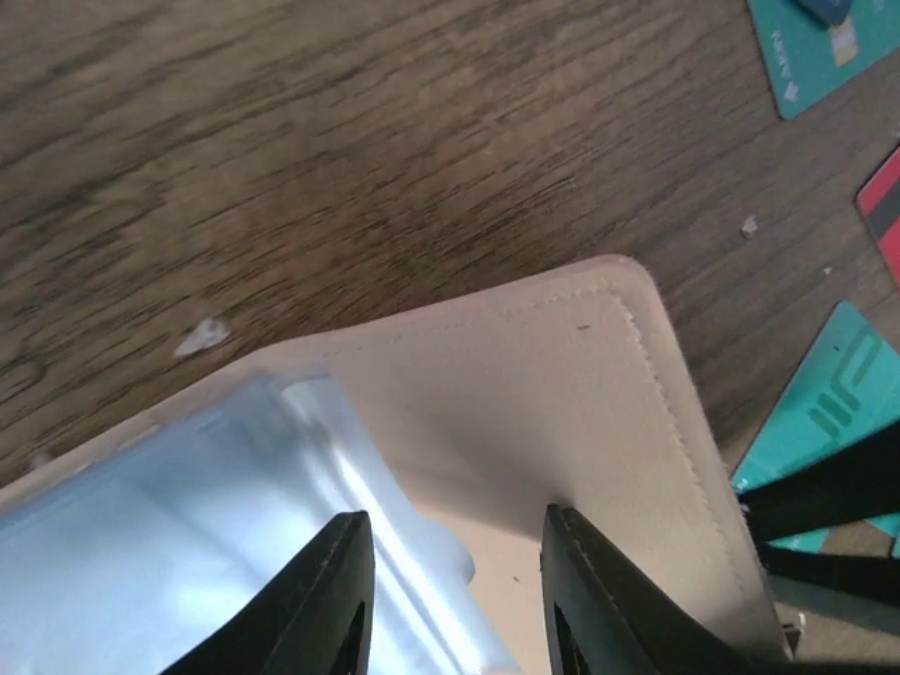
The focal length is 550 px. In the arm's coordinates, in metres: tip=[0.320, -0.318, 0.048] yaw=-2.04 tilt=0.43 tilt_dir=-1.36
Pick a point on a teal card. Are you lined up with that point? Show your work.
Teal card: pixel (810, 56)
Going straight down, the gripper lands at: (420, 487)
Error right in the picture: about 0.113 m
Error up in the picture: about 0.100 m
Picture right, in the arm's axes = (cos(yaw), sin(yaw)) = (cos(-2.04), sin(-2.04)) = (-0.452, -0.892)
Picture up, in the arm's axes = (-sin(yaw), cos(yaw)) = (0.892, -0.452)
Move = error right * picture right + error up * picture up = 0.113 * (-0.452, -0.892) + 0.100 * (0.892, -0.452) = (0.038, -0.146) m
Target = tip + move = (0.320, -0.318) + (0.038, -0.146) = (0.358, -0.464) m
Length of the move = sqrt(0.038^2 + (-0.146)^2) = 0.151 m
Lined up (within 0.02 m)? 0.151 >= 0.02, so no
